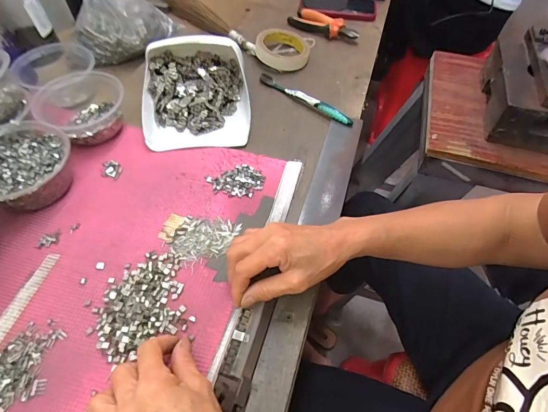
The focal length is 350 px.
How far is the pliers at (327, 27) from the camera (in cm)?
70.7
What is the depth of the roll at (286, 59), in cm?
64.8
